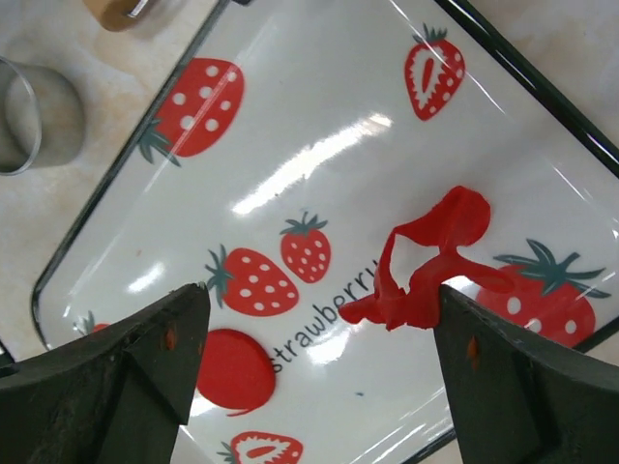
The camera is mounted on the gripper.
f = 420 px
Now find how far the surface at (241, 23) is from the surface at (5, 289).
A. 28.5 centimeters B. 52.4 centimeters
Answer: A.
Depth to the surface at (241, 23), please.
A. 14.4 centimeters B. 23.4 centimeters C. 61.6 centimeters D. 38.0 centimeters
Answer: B.
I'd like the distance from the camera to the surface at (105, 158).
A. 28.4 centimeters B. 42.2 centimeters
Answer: A.
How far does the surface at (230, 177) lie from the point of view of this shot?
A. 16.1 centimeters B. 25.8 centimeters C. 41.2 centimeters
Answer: B.
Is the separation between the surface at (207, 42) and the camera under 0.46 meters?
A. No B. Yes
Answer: B.
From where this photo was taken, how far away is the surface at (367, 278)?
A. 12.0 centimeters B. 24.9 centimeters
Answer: B.
